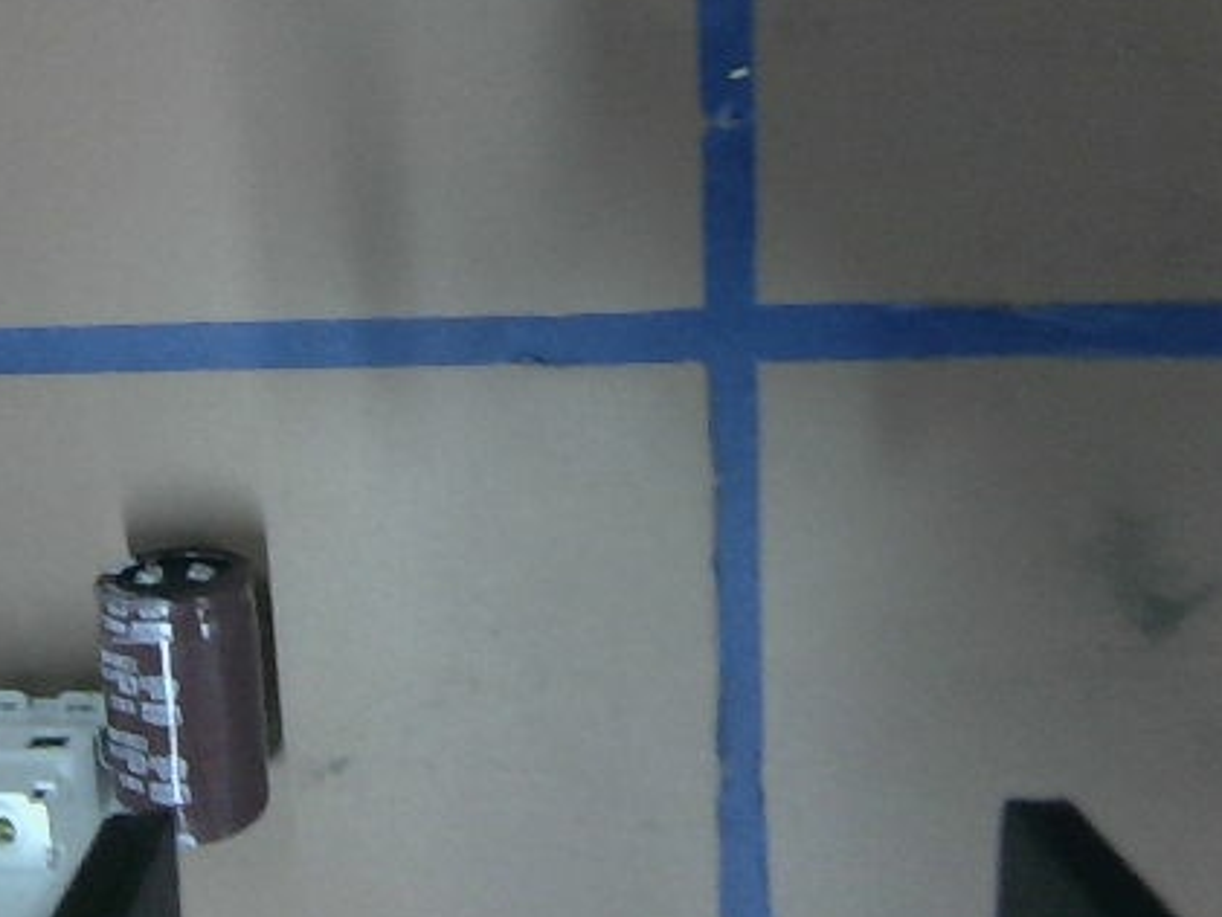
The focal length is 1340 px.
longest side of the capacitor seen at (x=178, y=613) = 5.9 centimetres
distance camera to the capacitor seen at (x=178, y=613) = 26.6 centimetres
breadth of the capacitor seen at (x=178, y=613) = 3.1 centimetres
